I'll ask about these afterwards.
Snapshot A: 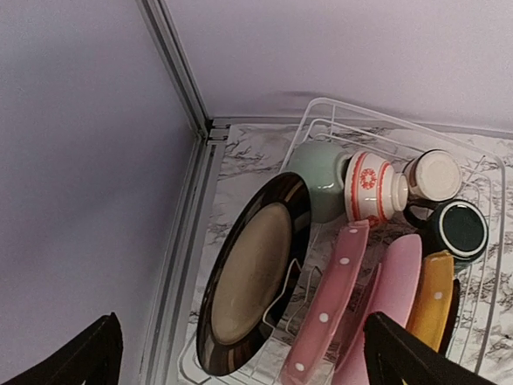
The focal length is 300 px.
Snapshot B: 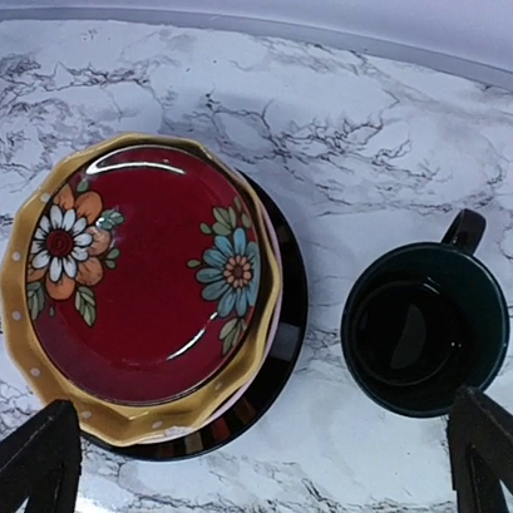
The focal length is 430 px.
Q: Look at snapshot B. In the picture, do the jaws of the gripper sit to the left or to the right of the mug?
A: Left
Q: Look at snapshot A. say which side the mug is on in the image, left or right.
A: Right
